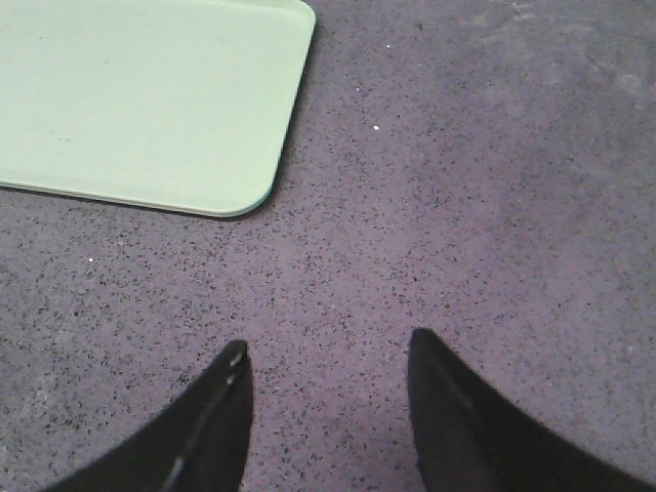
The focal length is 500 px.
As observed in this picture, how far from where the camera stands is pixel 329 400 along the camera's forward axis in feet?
0.948

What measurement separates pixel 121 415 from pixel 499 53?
1.424ft

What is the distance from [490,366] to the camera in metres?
0.305

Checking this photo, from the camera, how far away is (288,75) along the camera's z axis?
44.4cm

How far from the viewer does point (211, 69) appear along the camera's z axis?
0.446 m

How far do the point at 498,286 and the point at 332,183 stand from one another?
13.9cm

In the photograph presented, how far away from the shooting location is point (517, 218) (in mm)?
368

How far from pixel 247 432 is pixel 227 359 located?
0.018 metres

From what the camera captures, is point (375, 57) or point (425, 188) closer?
point (425, 188)

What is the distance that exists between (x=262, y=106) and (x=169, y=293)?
18.1 centimetres

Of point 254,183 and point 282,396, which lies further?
point 254,183

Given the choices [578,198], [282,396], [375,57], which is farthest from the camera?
[375,57]

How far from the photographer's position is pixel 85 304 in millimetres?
316

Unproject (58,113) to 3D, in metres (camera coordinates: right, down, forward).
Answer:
(-0.212, -0.096, 0.407)

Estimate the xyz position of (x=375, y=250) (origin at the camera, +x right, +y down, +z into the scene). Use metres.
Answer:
(0.035, 0.011, 0.348)

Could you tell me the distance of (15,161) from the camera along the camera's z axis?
0.376 m

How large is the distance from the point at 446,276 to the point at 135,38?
13.76 inches

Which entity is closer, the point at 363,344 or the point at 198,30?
the point at 363,344

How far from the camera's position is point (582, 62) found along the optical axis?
0.476m

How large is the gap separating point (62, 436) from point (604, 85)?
1.629ft

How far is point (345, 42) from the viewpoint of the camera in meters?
0.479

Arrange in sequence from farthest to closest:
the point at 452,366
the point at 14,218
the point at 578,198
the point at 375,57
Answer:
1. the point at 375,57
2. the point at 578,198
3. the point at 14,218
4. the point at 452,366

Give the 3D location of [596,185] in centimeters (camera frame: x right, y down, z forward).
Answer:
(20.8, -3.8, 39.0)
